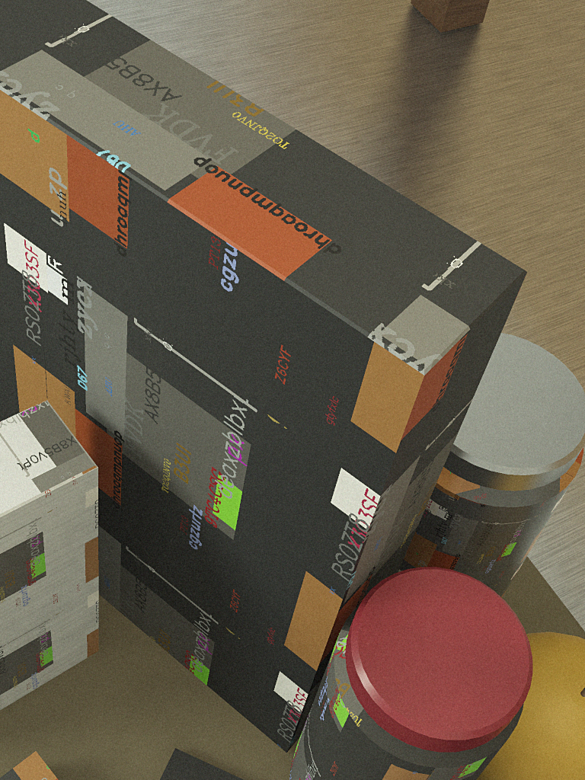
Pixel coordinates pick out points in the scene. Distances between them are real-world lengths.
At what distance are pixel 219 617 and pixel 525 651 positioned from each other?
13.4 cm

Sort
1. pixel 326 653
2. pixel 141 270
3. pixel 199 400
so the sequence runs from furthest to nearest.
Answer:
pixel 326 653
pixel 199 400
pixel 141 270

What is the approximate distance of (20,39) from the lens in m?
0.346

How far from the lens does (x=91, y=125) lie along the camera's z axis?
0.325m

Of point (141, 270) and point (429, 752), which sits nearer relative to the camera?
point (141, 270)

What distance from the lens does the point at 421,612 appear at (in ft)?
1.261

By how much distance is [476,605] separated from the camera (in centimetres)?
38.9

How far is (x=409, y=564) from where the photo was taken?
0.481 metres

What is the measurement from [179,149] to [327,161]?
0.045 meters

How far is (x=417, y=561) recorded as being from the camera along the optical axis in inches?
18.75

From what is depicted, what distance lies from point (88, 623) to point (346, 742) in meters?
0.144

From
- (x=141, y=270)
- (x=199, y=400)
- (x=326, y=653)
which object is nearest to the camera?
(x=141, y=270)

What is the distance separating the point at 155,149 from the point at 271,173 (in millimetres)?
35

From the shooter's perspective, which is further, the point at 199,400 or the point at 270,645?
the point at 270,645

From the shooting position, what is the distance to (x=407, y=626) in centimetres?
38.0

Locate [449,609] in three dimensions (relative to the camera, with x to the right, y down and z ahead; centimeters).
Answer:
(5.6, 7.8, 38.6)

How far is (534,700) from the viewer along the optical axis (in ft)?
1.464

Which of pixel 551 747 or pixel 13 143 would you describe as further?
pixel 551 747

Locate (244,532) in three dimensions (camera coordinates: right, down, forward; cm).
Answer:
(-1.8, 5.2, 39.6)

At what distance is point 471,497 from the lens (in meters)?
0.431

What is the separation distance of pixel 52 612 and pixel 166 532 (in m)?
0.062

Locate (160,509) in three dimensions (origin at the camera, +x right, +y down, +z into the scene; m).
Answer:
(-0.052, 0.047, 0.429)

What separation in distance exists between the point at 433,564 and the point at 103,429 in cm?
15.6
